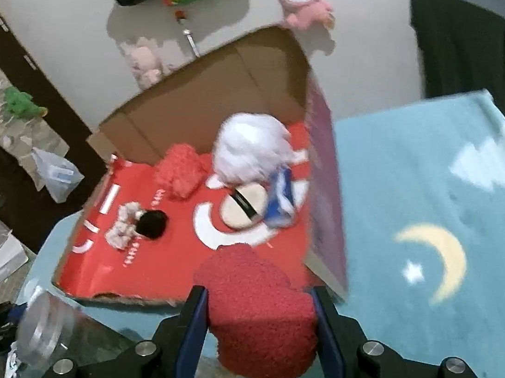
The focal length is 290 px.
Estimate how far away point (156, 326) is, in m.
0.258
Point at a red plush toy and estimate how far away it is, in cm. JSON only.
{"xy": [263, 323], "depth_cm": 9.5}
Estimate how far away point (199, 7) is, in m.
0.905
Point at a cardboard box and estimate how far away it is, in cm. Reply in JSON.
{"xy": [260, 73], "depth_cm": 31.3}
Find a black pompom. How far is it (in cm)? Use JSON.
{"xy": [152, 225], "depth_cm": 33.0}
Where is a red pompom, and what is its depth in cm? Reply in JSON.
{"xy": [180, 173], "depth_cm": 34.6}
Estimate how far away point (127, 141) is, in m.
0.429
